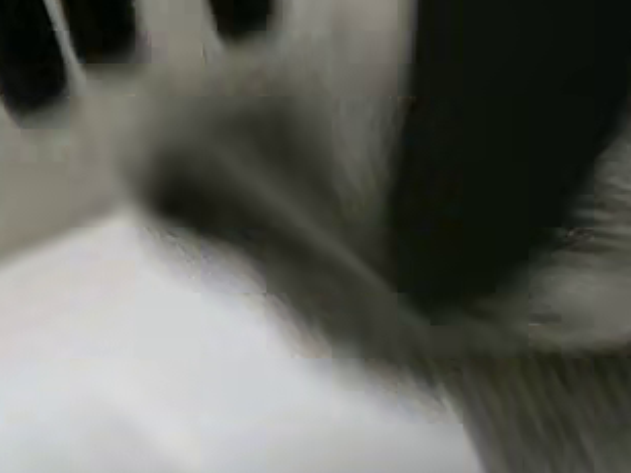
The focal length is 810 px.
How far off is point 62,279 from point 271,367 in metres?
0.198

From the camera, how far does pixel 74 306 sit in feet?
1.553

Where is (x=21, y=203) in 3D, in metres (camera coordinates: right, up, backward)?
(-0.215, 0.024, -0.565)

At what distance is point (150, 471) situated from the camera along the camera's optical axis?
1.085 ft

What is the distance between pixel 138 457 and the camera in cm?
33.9

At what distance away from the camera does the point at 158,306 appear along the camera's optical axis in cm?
45.2

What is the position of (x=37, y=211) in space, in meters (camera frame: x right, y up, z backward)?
(-0.205, 0.018, -0.573)

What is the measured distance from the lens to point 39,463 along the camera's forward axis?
0.342m

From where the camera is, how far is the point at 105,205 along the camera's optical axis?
602 mm

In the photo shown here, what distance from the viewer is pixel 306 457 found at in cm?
32.7

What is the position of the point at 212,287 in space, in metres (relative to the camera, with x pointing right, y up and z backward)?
(-0.060, -0.029, -0.463)

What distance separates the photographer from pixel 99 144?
590mm

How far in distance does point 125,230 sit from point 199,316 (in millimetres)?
162

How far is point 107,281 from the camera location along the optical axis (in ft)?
1.636
